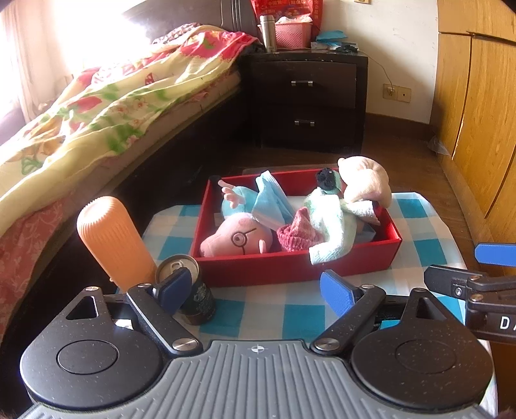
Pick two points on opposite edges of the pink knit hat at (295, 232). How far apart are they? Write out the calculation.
True span ≈ 4.7 cm
Endpoints: (278, 241), (311, 225)
Span in the image = √((311 - 278)² + (241 - 225)²) = 37 px
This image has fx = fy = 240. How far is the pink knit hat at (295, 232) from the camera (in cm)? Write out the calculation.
Depth = focal length · true span / span in the image = 240 · 4.7 / 37 = 30.5 cm
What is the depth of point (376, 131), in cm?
122.8
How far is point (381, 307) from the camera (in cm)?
8.5
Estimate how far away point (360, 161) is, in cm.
33.3
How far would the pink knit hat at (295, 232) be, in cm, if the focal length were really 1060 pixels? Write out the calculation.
Depth = focal length · true span / span in the image = 1060 · 4.7 / 37 = 134.6 cm
